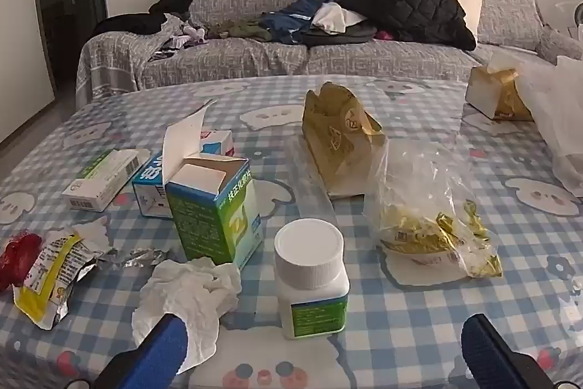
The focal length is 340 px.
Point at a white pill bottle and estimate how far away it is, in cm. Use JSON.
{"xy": [308, 259], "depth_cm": 16.9}
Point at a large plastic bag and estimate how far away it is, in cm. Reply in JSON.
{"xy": [421, 210], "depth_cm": 23.5}
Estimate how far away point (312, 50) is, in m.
1.094
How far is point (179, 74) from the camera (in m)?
1.047
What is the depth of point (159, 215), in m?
0.292
